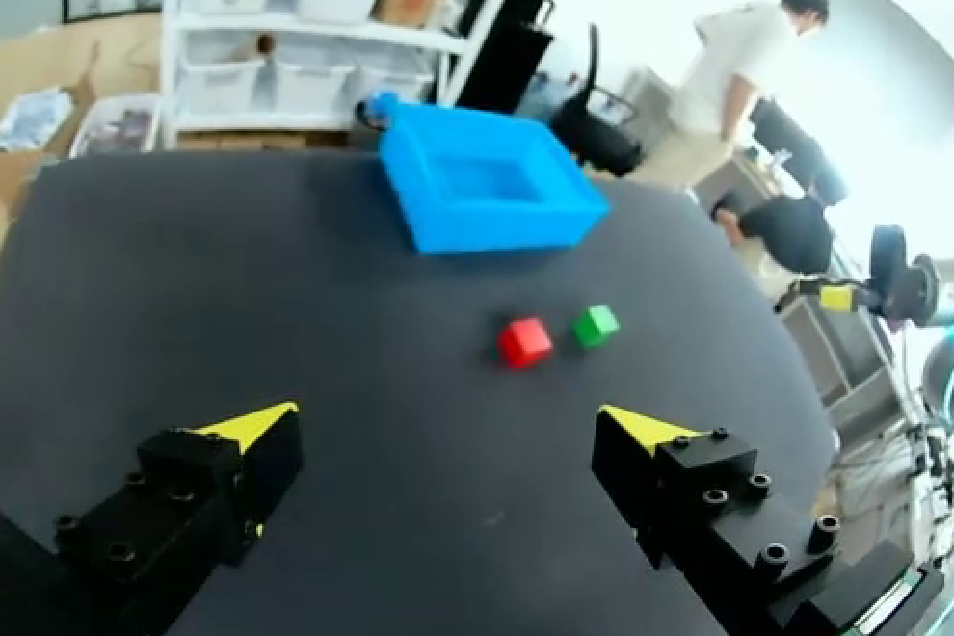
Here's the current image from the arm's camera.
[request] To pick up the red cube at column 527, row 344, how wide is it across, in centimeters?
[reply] Approximately 4.2 cm
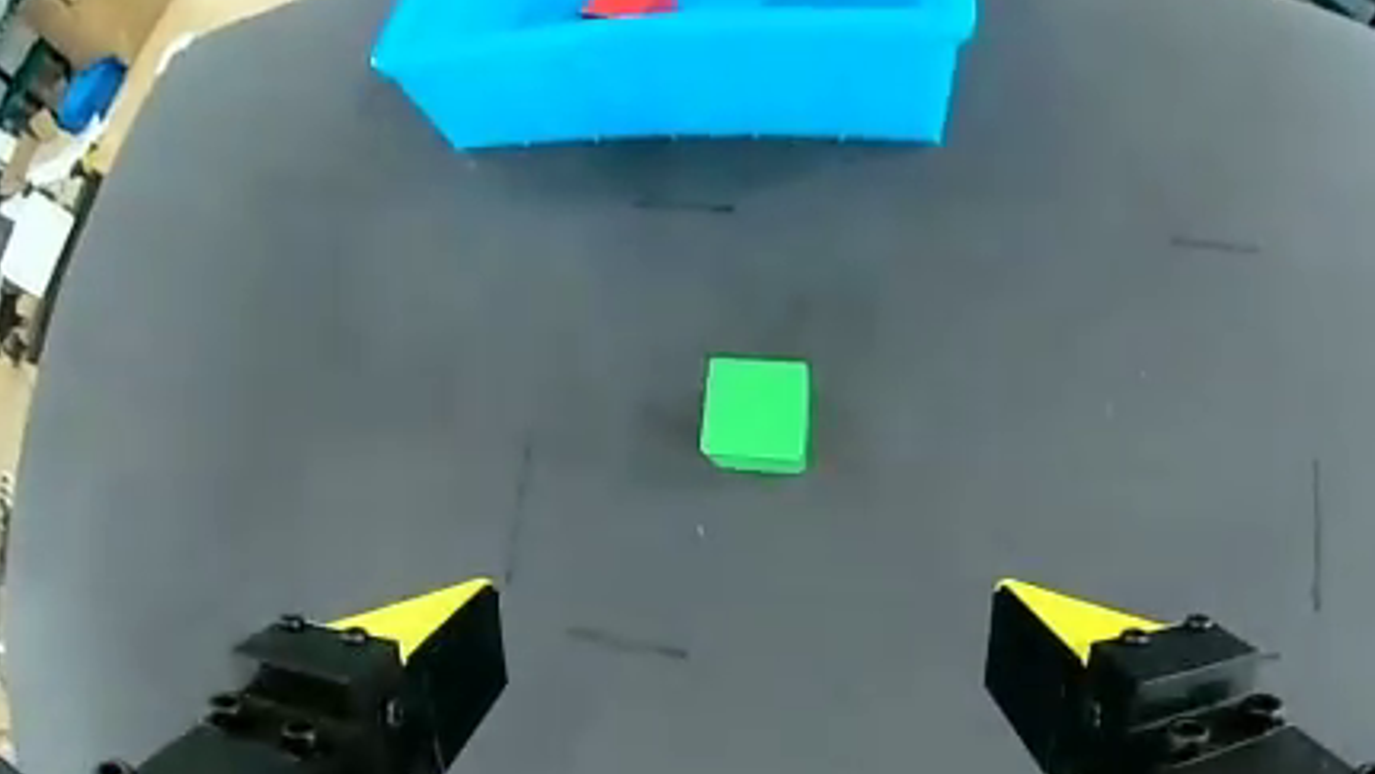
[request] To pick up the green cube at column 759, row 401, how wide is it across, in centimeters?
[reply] Approximately 2.9 cm
